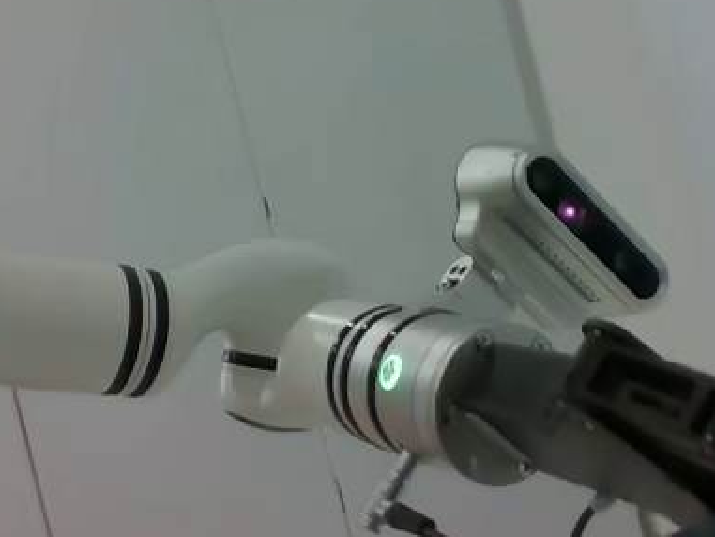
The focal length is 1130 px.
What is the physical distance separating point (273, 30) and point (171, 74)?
0.127 m

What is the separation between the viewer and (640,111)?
1008 millimetres

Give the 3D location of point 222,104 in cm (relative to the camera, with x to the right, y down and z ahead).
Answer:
(-15.6, -18.9, 130.5)

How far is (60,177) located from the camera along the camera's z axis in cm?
130.2

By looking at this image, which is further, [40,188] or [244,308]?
[40,188]

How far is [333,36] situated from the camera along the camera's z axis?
130.8 cm

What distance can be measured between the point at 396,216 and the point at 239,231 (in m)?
0.181

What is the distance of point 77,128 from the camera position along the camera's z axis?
1.304 m

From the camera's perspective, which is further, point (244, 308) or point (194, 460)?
point (194, 460)

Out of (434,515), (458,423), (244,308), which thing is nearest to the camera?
(458,423)

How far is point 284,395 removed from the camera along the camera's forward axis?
501mm

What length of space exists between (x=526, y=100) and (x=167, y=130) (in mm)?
414

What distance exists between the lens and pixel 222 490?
51.07 inches

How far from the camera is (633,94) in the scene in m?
1.012

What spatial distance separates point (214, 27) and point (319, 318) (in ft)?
2.891

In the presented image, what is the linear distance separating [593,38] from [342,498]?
0.576m

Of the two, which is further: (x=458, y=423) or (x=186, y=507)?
(x=186, y=507)

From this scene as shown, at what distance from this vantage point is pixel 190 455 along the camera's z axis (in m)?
1.296

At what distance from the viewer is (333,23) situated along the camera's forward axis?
130.9 centimetres

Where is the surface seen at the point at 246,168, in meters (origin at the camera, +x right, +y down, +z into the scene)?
(-0.127, -0.115, 1.302)

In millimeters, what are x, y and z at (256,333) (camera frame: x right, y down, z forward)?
(-45, 29, 512)

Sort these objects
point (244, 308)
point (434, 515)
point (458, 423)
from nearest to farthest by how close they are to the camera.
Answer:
point (458, 423) < point (244, 308) < point (434, 515)

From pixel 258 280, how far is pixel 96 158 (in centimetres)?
84.3
